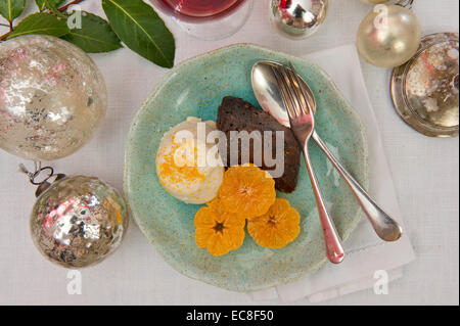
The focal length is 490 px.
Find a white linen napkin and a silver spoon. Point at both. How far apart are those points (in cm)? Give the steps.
White linen napkin: pixel (380, 188), depth ≈ 41.9 cm
Silver spoon: pixel (279, 112), depth ≈ 41.1 cm
Gap in the image plane ≈ 10.8 cm
Depth gap = 41.9 - 41.1 = 0.8 cm
Straight-line distance = sqrt(gap in the image plane^2 + depth gap^2) = sqrt(10.8^2 + 0.8^2) = 10.8 cm
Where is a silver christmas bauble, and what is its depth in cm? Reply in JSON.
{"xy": [79, 221], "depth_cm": 37.6}
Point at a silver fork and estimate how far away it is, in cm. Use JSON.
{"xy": [303, 138], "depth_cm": 40.7}
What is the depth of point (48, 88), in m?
0.358
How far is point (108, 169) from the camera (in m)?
0.429
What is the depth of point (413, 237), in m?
0.424
